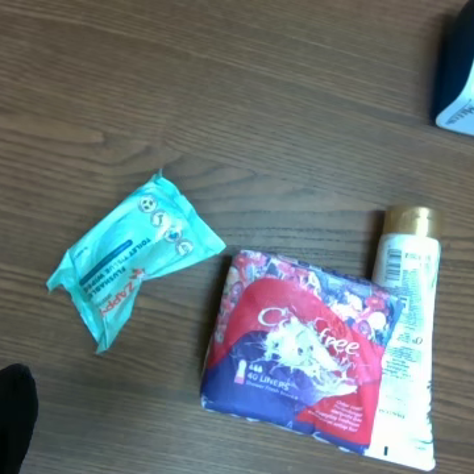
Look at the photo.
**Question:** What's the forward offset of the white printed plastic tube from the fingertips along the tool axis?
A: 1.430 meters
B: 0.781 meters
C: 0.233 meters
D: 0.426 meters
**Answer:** C

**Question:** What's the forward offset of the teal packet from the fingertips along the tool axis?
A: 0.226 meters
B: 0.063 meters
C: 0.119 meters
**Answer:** A

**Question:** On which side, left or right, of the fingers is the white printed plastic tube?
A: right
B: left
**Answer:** A

